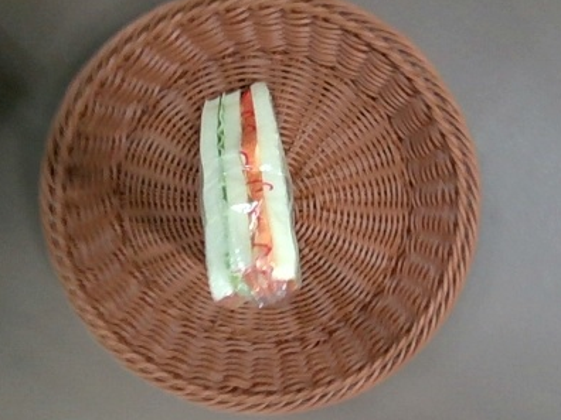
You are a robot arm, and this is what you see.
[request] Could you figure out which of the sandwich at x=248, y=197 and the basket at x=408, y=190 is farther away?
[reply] the basket
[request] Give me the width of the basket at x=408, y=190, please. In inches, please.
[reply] ~11 inches
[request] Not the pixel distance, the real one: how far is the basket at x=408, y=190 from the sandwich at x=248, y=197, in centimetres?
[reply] ~14 centimetres
